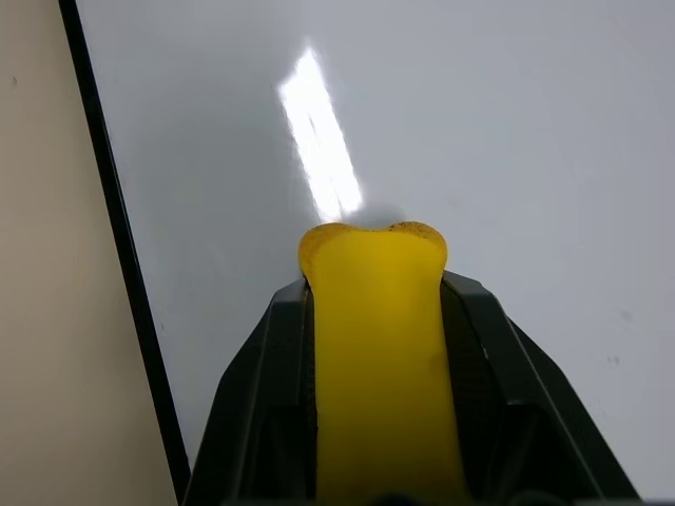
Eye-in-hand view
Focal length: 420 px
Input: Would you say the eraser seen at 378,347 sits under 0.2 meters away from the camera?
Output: Yes
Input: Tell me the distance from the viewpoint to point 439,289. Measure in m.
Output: 0.089 meters.
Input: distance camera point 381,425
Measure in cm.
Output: 7.3 centimeters from the camera.
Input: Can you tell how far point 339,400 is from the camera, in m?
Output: Point 339,400 sits about 0.075 meters away.
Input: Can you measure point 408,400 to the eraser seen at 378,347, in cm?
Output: That's roughly 1.1 centimeters.
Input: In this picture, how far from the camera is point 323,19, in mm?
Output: 122 millimeters, roughly.
